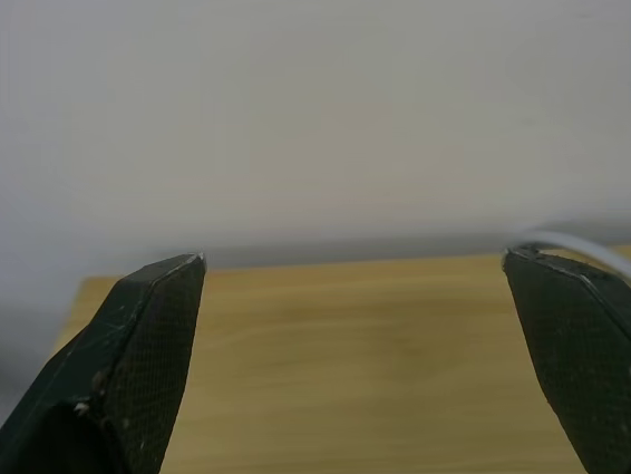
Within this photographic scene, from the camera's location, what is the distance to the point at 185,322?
0.09m

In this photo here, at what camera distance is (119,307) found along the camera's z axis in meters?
0.07

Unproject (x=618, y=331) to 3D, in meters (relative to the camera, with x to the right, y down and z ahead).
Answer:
(0.044, 0.014, 0.063)

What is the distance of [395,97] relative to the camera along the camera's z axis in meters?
0.20

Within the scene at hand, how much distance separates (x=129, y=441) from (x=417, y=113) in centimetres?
17.9

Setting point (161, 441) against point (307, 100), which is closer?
point (161, 441)

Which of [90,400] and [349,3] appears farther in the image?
[349,3]

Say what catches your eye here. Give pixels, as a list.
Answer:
- white cable (611,255)

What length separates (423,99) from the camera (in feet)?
0.64

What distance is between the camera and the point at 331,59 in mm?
184

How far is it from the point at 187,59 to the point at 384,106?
3.49 inches

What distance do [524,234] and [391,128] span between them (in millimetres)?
109

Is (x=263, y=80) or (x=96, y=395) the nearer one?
(x=96, y=395)

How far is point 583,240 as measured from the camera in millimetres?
234

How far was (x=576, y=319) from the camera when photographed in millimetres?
72

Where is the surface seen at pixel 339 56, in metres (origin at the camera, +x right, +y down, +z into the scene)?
(0.010, -0.075, 0.182)

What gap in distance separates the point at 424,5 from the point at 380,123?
5.7 centimetres

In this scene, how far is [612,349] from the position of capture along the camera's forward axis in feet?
0.21
